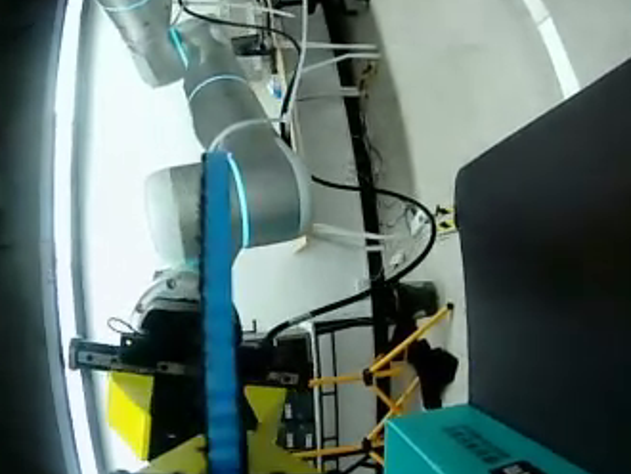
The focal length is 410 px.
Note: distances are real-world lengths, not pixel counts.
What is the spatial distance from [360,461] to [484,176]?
283.7cm

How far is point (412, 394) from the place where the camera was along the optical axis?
2545 millimetres

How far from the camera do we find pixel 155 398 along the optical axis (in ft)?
0.695

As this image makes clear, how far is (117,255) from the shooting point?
290.4 cm

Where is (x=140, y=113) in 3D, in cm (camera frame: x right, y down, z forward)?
(-142.3, -109.3, 308.8)

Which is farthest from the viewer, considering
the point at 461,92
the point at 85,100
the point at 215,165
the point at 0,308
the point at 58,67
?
the point at 85,100

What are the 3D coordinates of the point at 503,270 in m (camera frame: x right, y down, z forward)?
(0.282, 0.040, 0.551)

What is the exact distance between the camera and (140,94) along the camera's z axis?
311.3 cm

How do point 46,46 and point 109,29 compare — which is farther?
point 109,29

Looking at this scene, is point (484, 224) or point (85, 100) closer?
point (484, 224)

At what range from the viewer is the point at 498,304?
0.566m

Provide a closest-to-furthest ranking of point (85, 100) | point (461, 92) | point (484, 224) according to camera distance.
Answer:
point (484, 224) → point (461, 92) → point (85, 100)

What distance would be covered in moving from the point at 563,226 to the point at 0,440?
371.9 cm

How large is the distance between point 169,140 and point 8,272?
1.706 metres

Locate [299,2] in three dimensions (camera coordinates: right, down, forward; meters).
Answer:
(-0.028, -1.919, 2.909)

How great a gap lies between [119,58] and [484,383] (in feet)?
12.352

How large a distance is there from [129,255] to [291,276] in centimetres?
129.1

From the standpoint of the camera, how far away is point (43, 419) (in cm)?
238.0

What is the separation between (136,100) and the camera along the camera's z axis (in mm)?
3103

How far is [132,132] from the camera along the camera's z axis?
3.056m

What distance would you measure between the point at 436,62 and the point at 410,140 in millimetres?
628

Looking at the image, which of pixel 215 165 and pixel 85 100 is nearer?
pixel 215 165

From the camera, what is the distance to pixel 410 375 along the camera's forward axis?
2.493m
